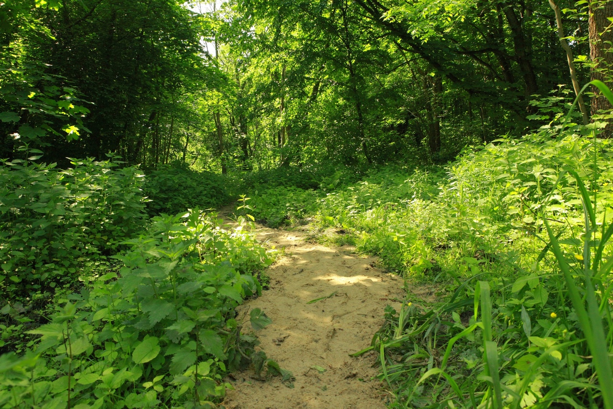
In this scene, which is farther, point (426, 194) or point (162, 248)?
point (426, 194)

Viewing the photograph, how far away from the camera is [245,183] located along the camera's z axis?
1141 cm

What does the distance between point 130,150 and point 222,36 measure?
5619 mm

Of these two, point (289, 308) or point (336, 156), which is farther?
point (336, 156)

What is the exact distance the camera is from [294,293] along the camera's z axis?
3.48 metres

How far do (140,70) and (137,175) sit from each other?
265 inches

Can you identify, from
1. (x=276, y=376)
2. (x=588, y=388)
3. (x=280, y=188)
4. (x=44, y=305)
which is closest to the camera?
(x=588, y=388)

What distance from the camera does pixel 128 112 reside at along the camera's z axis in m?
9.90

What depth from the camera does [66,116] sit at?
505 cm

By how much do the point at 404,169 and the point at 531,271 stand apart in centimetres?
803

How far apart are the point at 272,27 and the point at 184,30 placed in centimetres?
309

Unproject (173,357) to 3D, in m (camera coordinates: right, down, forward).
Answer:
(-0.74, 0.84, 1.89)

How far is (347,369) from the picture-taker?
2.34 m

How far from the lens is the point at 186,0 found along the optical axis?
12531 mm

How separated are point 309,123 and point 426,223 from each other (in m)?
8.65

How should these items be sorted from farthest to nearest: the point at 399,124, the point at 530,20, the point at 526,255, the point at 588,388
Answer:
the point at 399,124
the point at 530,20
the point at 526,255
the point at 588,388

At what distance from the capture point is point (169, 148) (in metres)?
14.8

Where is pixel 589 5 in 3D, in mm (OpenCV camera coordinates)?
(3979, -2785, 4805)

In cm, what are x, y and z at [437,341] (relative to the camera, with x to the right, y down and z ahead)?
(91, 95, 237)

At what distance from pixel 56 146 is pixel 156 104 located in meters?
3.03

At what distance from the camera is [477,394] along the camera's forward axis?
1.73m

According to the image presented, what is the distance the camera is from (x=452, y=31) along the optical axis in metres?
10.9

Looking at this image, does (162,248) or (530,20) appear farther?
(530,20)
